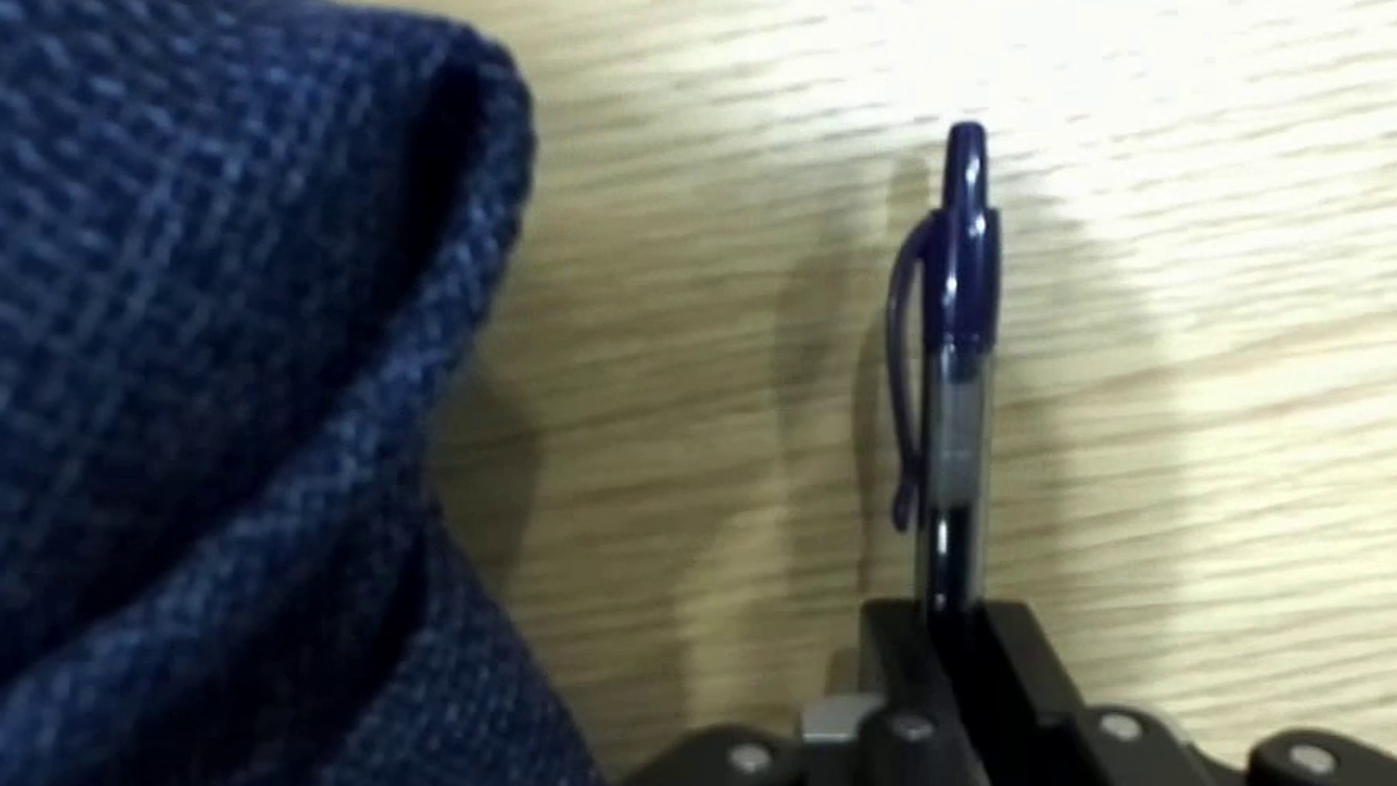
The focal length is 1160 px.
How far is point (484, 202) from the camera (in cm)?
10.9
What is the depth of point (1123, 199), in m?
0.169
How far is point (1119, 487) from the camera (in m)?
0.181
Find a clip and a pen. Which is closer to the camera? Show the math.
Clip: pixel (895, 358), depth ≈ 16.9 cm
Pen: pixel (961, 298), depth ≈ 14.7 cm
Comparison: 14.7 < 16.9
Closer to the camera: pen
